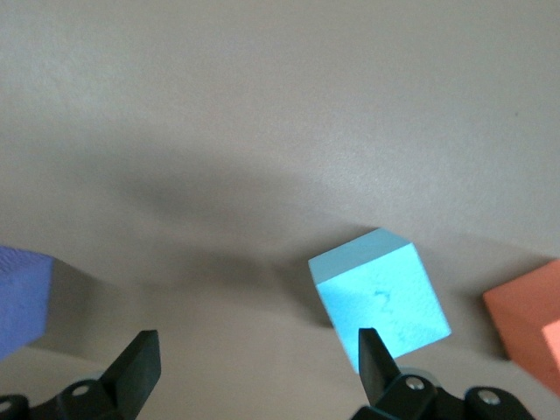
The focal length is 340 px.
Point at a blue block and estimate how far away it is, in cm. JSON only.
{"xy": [372, 280], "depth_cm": 18.8}
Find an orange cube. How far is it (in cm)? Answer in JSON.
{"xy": [523, 305], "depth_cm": 21.6}
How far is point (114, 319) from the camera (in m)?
0.26
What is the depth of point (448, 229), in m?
0.24
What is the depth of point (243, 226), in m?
0.25
